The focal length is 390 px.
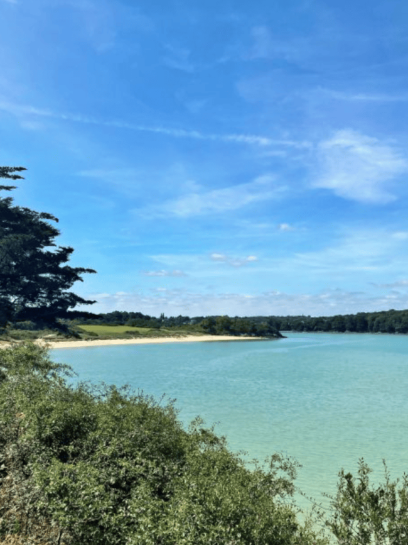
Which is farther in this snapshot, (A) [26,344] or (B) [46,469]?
(A) [26,344]

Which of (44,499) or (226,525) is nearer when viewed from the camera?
(226,525)

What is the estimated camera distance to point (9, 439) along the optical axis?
410 inches

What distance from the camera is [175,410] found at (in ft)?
48.4

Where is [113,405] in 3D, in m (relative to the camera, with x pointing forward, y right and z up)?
(11.98, -2.75, -4.05)

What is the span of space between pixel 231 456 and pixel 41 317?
102ft

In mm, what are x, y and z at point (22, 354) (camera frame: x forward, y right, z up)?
(16299, -7412, -3359)

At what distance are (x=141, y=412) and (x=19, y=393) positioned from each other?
3.74 meters

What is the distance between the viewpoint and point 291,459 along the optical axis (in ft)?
56.4

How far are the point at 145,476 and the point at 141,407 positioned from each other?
390 centimetres

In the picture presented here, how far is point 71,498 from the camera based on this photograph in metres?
6.30

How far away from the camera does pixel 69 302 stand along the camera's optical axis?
3784cm

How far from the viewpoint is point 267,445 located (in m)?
19.2

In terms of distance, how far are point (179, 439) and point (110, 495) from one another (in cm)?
368

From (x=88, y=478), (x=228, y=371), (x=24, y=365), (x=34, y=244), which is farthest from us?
(x=228, y=371)

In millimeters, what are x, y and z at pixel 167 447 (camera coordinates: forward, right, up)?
(9332, -852, -4171)

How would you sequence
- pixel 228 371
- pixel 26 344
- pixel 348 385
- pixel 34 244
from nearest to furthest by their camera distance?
pixel 26 344
pixel 34 244
pixel 348 385
pixel 228 371

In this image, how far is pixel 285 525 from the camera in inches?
236

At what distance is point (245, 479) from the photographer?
780 cm

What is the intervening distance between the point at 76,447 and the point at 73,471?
200 cm

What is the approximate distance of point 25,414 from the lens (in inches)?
400

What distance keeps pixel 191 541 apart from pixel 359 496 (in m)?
2.61

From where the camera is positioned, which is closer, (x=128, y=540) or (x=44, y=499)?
(x=128, y=540)
